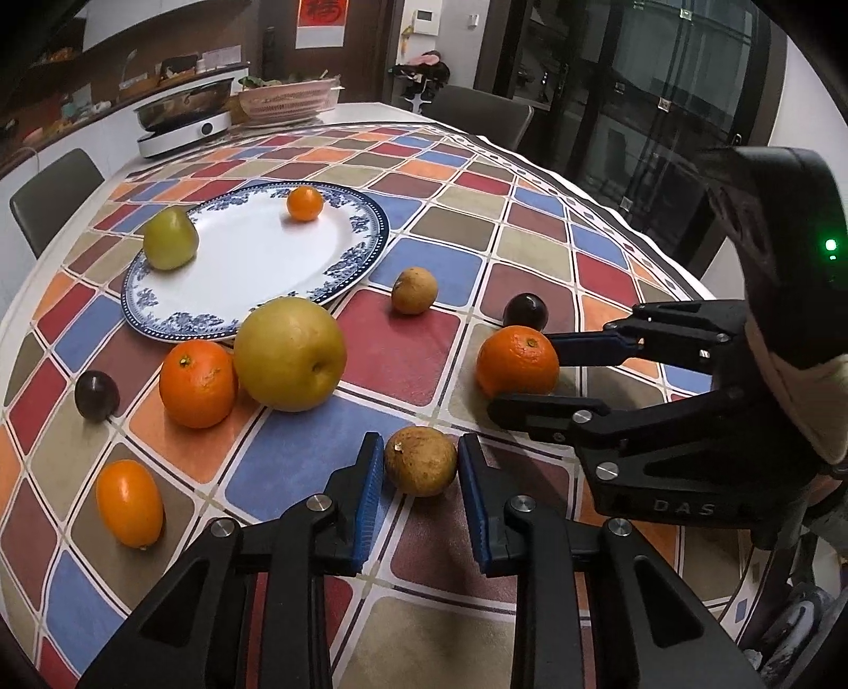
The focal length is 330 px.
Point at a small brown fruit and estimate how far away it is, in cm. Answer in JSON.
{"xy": [419, 453], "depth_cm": 11.0}
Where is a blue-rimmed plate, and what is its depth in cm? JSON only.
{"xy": [254, 254], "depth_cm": 20.9}
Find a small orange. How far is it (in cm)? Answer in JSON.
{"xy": [517, 360], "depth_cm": 13.8}
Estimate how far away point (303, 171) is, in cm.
33.5
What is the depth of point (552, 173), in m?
0.46
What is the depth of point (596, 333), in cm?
14.5
